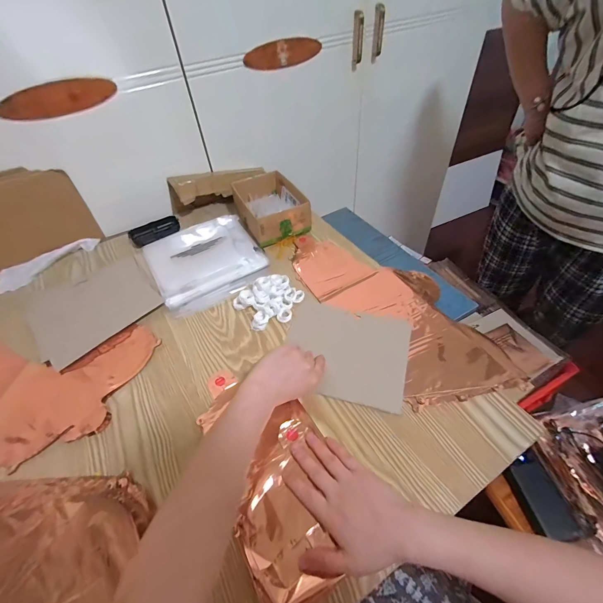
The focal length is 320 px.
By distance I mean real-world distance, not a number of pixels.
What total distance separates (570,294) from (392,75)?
902 mm

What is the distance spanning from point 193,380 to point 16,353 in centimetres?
31.9

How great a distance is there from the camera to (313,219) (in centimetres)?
74.4

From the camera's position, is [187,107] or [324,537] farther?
[187,107]

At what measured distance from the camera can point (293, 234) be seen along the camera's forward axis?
2.314 ft

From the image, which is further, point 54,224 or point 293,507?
point 54,224

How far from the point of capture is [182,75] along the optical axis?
0.66 meters

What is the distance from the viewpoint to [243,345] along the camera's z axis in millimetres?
522

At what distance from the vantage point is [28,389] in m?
0.49

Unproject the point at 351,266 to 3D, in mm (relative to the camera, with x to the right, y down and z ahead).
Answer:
(99, -69, 632)

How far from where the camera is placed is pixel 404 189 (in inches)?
53.72

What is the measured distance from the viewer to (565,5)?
619 mm

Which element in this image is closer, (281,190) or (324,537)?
(324,537)

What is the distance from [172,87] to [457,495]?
33.94 inches

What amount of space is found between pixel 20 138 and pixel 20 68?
0.371ft

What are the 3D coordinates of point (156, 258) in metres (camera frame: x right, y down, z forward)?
(-0.310, -0.091, 0.680)

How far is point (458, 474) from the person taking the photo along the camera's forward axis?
0.38 m

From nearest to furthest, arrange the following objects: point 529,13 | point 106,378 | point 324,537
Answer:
1. point 324,537
2. point 106,378
3. point 529,13

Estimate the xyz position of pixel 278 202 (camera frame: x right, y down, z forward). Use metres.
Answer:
(-0.055, -0.239, 0.773)

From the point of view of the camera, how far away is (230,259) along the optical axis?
0.67 meters

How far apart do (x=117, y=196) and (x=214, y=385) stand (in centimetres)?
53.3

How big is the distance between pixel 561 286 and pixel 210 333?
90.0 cm

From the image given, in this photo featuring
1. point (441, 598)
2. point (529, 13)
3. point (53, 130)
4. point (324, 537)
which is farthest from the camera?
point (529, 13)
